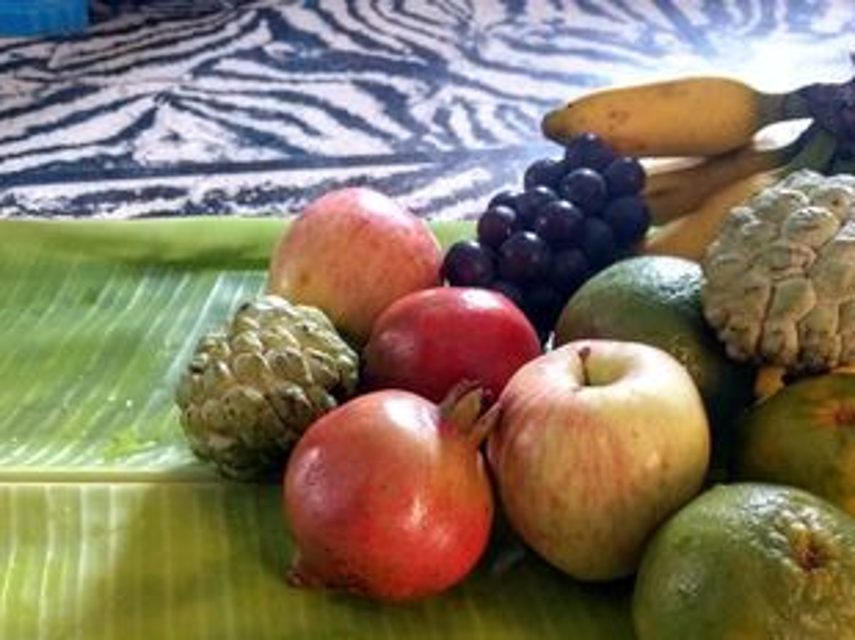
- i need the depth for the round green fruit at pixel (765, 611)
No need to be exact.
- 0.64 m
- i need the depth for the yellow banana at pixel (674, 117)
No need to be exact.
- 0.87 m
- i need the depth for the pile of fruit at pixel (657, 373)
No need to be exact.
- 0.70 m
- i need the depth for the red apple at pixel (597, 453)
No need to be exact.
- 0.68 m
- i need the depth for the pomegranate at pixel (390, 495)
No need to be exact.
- 0.68 m
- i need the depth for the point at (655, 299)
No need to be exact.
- 0.75 m
